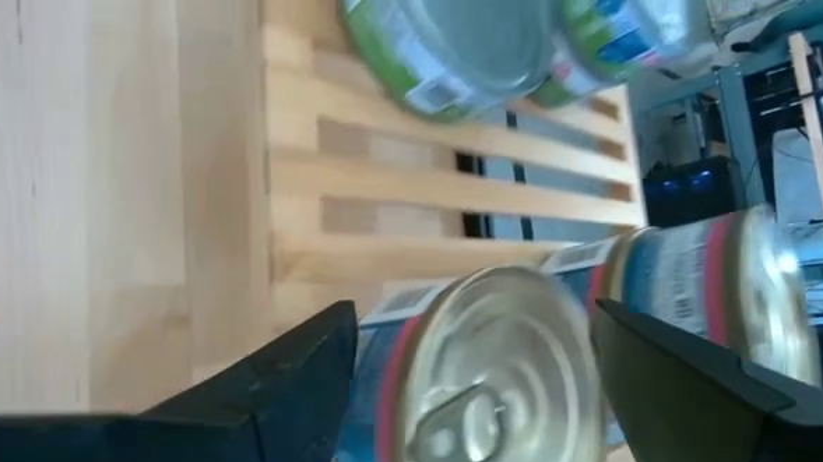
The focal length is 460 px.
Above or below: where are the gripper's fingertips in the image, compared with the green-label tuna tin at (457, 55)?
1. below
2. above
1
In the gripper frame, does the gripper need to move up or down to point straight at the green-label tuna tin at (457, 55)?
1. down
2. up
2
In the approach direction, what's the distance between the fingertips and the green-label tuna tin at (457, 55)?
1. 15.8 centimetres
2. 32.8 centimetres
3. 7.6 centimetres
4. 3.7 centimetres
3
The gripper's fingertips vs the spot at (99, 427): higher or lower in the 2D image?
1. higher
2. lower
1
